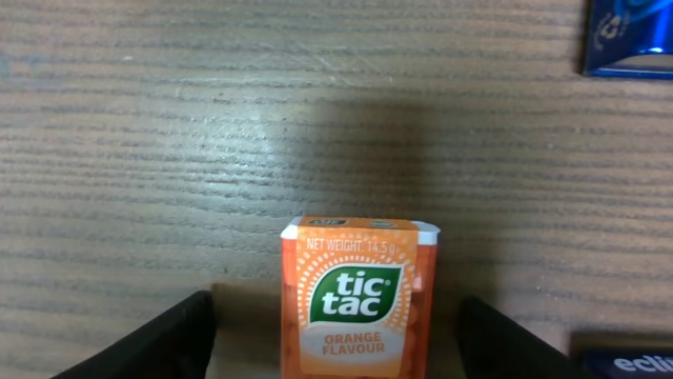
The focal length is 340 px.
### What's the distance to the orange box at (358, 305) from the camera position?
Approximately 8.1 centimeters.

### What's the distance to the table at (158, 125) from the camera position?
Approximately 9.6 centimeters.

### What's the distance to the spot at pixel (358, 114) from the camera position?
Approximately 9.5 centimeters.

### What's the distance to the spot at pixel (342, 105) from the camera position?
Approximately 9.5 centimeters.

